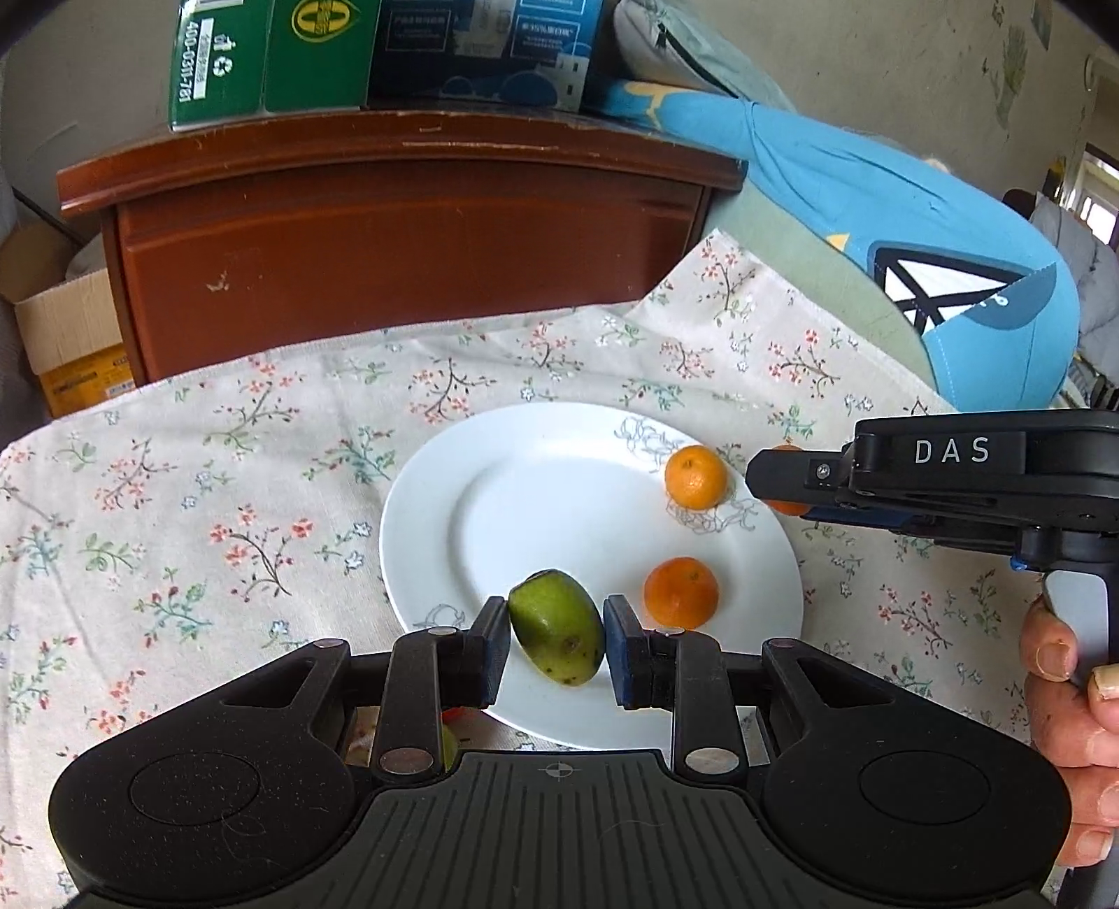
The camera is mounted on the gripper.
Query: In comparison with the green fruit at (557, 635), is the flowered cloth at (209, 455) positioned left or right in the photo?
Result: left
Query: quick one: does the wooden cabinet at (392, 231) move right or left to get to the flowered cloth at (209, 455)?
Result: left
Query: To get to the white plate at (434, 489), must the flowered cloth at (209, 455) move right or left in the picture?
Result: right
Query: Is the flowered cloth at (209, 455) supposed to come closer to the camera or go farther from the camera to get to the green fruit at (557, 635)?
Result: closer
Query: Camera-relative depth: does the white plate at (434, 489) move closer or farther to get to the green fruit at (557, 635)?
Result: closer
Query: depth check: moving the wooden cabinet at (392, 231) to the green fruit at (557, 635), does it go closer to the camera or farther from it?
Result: closer
